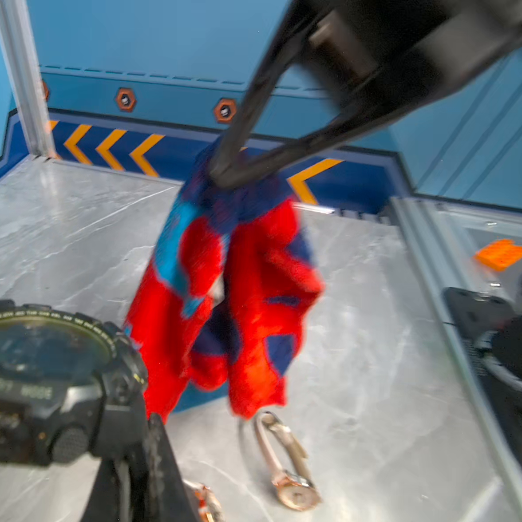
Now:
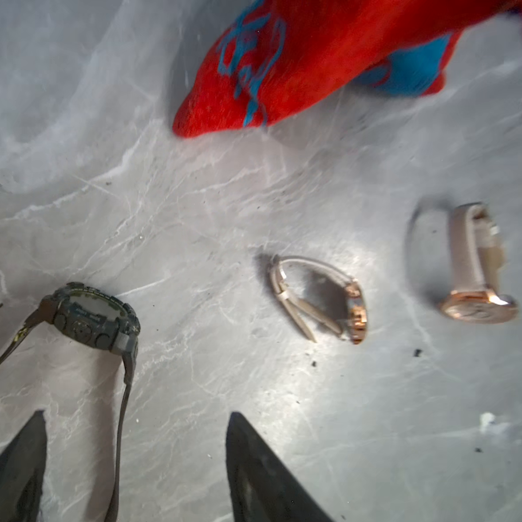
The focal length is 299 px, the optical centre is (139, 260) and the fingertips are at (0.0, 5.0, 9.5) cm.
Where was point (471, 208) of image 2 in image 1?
[261, 416]
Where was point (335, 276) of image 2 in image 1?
[193, 485]
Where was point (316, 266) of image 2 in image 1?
[179, 480]
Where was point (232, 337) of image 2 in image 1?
out of view
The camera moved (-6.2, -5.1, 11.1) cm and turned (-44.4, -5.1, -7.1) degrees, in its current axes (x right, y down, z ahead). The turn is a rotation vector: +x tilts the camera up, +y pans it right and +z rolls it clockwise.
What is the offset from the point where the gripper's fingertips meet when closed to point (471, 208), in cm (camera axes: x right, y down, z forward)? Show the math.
Match in image 1: (261, 416)
Lens distortion: small
Without the rotation = (261, 416) rotated by (44.4, 5.1, 7.1) degrees = (276, 186)
Disparity in x = 276 - 471 = -195 px
Pixels from centre = 276 - 139 = 137 px
Depth = (focal length × move right - pixels from centre × move ahead) / disparity = (299 × (-6.2) - 137 × 11.1) / (-195) = (-1853.8 - 1520.7) / (-195) = -3374.5 / (-195) = 17.3 cm
Right of the camera ≈ 19.3 cm
Down from the camera ≈ -2.8 cm
From the fingertips = (right, down, depth) - fingertips = (19.3, -2.8, 17.3) - (0.0, 5.0, 9.5) = (19.3, -7.8, 7.8) cm
Would closing now pinch that exact spot? no
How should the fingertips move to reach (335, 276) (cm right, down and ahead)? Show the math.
Match in image 1: (193, 485)
Lens distortion: small
Without the rotation = (193, 485) rotated by (44.4, 5.1, 7.1) degrees = (198, 228)
Disparity in x = 198 - 335 = -137 px
Pixels from centre = 198 - 139 = 59 px
Depth = (focal length × move right - pixels from centre × move ahead) / disparity = (299 × (-6.2) - 59 × 11.1) / (-137) = (-1853.8 - 654.9) / (-137) = -2508.7 / (-137) = 18.3 cm
Right of the camera = (x - centre x) × depth / focal length = (335 - 139) × 18.3 / 299 = 12.0 cm
Down from the camera = (y - centre y) × depth / focal length = (276 - 260) × 18.3 / 299 = 1.0 cm
From the fingertips = (right, down, depth) - fingertips = (12.0, 1.0, 18.3) - (0.0, 5.0, 9.5) = (12.0, -4.0, 8.8) cm
Would closing now pinch that exact spot? no
